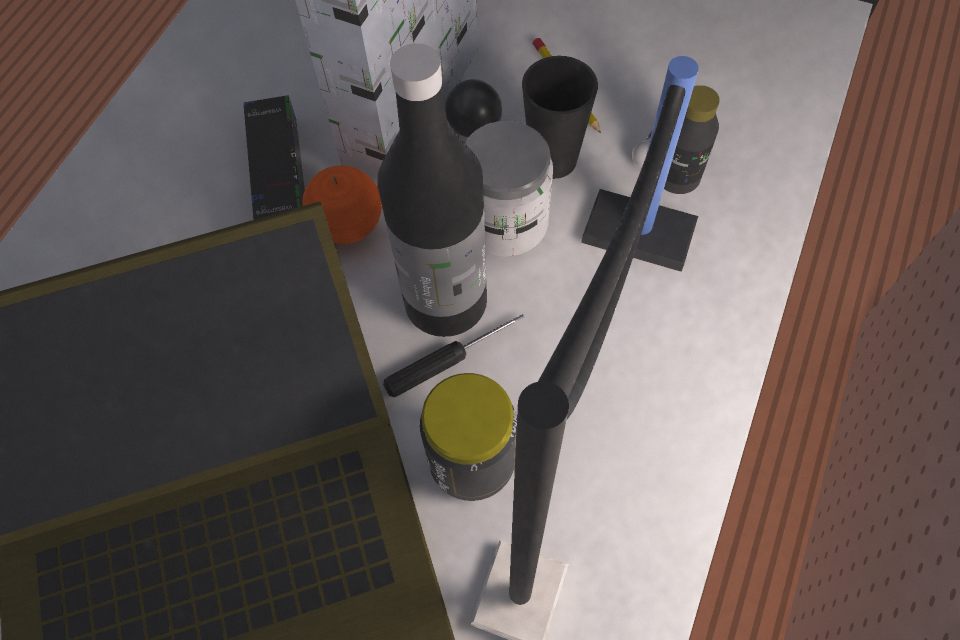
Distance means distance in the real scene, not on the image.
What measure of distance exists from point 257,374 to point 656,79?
1.690 feet

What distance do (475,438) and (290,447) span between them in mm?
182

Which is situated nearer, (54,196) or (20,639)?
(20,639)

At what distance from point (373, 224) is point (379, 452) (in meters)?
0.212

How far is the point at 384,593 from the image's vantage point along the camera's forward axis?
64.3 centimetres

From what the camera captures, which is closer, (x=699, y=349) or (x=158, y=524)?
(x=158, y=524)

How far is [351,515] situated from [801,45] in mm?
671

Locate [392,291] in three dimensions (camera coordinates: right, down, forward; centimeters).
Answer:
(-8.1, -2.6, 77.4)

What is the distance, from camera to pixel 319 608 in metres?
0.640

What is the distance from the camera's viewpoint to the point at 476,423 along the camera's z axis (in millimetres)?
600

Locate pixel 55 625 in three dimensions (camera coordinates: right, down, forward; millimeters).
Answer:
(-322, 232, 638)

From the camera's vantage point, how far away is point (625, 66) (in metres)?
0.889

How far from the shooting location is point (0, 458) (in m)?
0.633

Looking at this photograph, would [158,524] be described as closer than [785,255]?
Yes

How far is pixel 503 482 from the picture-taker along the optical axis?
0.671 metres

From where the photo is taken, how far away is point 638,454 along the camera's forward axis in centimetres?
70.0

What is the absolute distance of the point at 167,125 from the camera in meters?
0.868

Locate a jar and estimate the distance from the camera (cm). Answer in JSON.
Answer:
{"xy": [513, 185], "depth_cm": 69.6}
